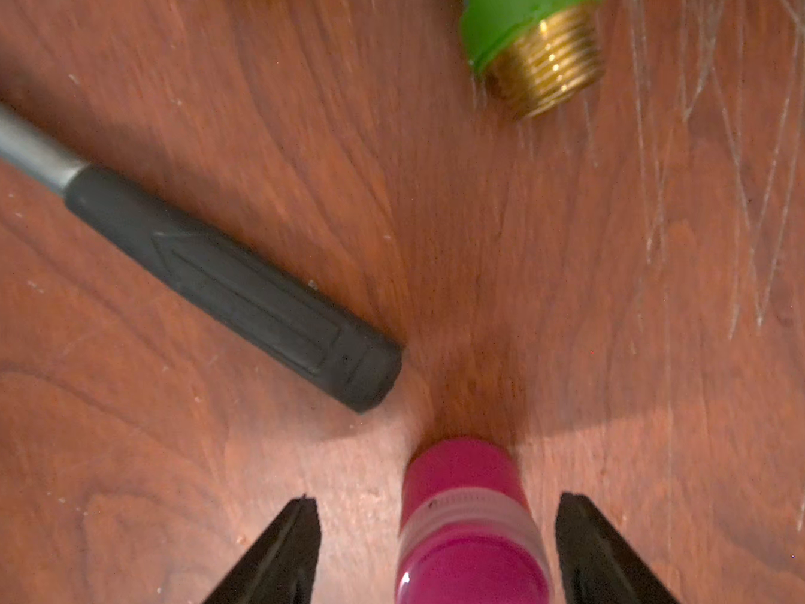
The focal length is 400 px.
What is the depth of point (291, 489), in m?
0.113
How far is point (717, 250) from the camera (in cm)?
10.3
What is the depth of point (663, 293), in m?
0.105
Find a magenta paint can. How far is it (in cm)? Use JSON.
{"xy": [473, 575], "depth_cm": 7.9}
